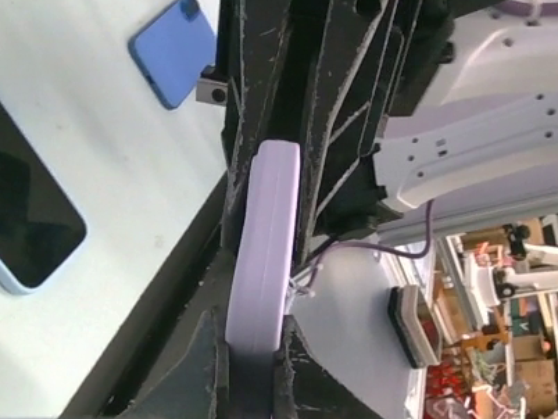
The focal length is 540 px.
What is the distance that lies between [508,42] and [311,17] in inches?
8.15

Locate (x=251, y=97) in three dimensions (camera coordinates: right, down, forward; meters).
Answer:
(-0.008, -0.034, 0.169)

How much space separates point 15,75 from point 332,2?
27.4cm

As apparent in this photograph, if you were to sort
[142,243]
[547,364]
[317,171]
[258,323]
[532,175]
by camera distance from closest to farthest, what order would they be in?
[258,323] → [317,171] → [142,243] → [532,175] → [547,364]

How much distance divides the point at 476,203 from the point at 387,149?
42.0 cm

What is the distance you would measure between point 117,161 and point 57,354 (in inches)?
6.41

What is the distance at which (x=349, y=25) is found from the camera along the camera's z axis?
171mm

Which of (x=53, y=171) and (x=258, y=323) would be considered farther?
(x=53, y=171)

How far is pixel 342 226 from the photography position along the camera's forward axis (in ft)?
1.853

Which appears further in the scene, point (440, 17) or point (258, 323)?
point (440, 17)

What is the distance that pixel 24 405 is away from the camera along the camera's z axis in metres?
0.307

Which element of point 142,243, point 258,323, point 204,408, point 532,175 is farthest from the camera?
point 532,175

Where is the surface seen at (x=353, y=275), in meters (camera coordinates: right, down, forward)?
(0.113, 0.102, 0.830)

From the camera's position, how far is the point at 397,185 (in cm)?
51.6

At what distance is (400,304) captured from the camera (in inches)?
36.65

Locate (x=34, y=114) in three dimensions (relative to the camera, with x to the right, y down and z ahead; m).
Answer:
(-0.168, -0.065, 0.371)

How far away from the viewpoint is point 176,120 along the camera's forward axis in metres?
0.521

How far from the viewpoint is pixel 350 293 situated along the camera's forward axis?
0.801 meters

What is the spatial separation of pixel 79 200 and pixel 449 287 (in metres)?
1.324

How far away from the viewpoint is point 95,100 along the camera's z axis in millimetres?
428

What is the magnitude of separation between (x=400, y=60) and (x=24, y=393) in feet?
0.904

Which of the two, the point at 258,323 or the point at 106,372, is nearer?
the point at 258,323

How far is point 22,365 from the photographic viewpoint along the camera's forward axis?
313 millimetres
